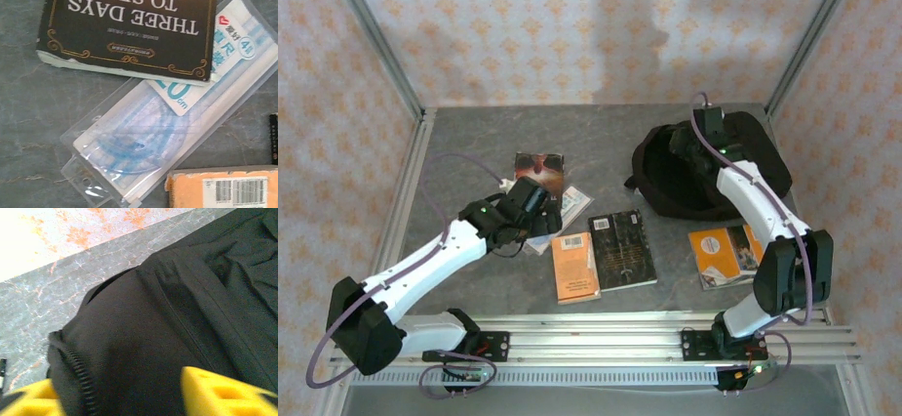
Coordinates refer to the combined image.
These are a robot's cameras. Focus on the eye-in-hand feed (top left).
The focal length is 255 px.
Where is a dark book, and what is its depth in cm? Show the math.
Position in the image: (131, 21)
Endpoints: (42, 17), (213, 30)
Size in pixels = sqrt((213 - 42)^2 + (30 - 17)^2) = 171 px
True size ≈ 14.5 cm
Distance from the camera = focal length * true size / size in pixels = 255 * 14.5 / 171 = 21.6 cm
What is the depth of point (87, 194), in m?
0.219
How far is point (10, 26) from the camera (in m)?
0.216
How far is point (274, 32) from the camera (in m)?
0.261
